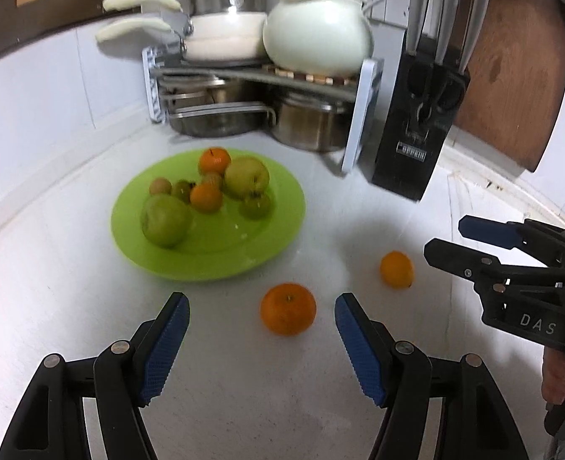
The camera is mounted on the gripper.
Could you estimate how much farther the pot rack near (251,74) is from the camera than the smaller loose orange near (397,269) (m)? Just the number. -> 0.09
Could you estimate how much farther the black knife block near (418,124) is from the camera than the white pot near (317,32) (m)? Just the number. -> 0.04
Could you estimate how much farther pixel (367,143) is from the camera than the green plate near (274,234) (m)? Just the number. -> 0.20
Could you estimate how much farther pixel (157,219) is from the camera than pixel (169,333) (m)? Just the number. -> 0.13
Could you estimate how much farther pixel (396,131) is from the camera than pixel (156,409) (m)? Just the number. -> 0.16
Could you estimate how much farther pixel (251,240) is from the camera than the larger loose orange near (287,309) (m)? Just the number. -> 0.07
How far into the scene is pixel (261,261), counting from the camera (m)? Just the number. -> 0.22
